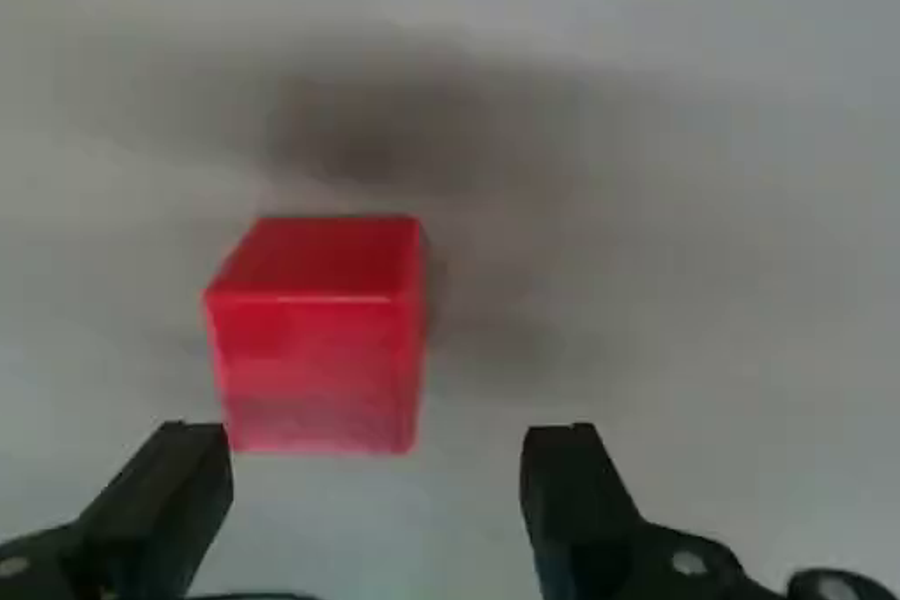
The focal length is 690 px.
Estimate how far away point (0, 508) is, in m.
0.261
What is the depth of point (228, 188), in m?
0.203
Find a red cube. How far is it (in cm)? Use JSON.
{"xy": [315, 301], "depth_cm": 15.8}
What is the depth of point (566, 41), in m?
0.181
